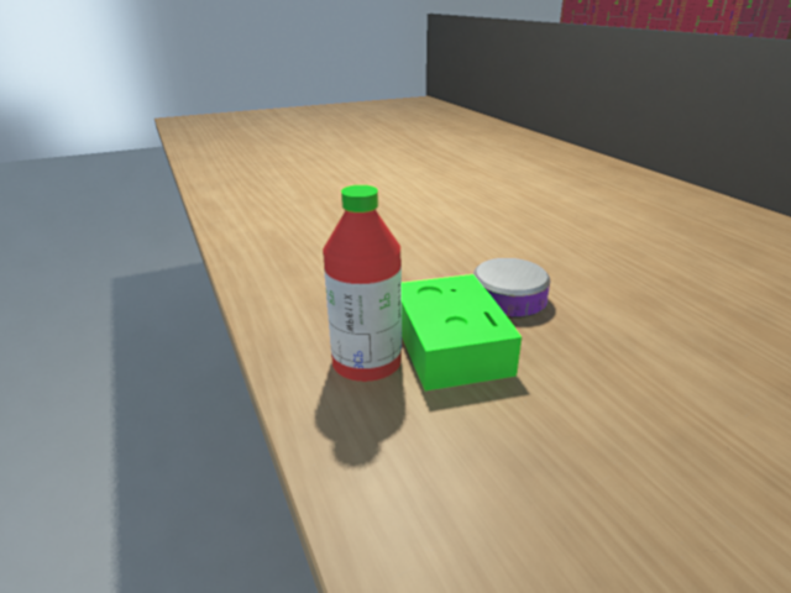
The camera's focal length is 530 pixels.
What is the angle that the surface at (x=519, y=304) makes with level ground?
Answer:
90°.
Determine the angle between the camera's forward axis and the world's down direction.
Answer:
60°.
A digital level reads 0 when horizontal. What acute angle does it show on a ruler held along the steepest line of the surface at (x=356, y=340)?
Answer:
90°.
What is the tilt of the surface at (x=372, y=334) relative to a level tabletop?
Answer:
90°.
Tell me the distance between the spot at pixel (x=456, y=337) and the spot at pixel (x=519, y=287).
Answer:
13 cm.
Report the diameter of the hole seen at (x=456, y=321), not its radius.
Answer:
2 cm.
